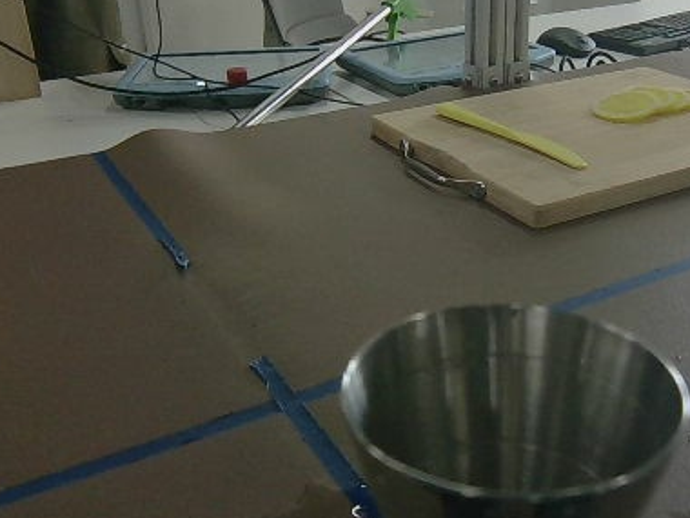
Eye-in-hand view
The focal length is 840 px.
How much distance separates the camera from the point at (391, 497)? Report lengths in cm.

15.4cm

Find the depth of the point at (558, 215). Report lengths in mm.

551mm

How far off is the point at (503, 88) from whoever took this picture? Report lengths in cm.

82.4cm

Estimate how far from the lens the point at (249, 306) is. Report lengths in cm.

48.1cm

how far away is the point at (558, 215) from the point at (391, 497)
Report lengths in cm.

42.5cm

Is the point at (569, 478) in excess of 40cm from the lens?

no

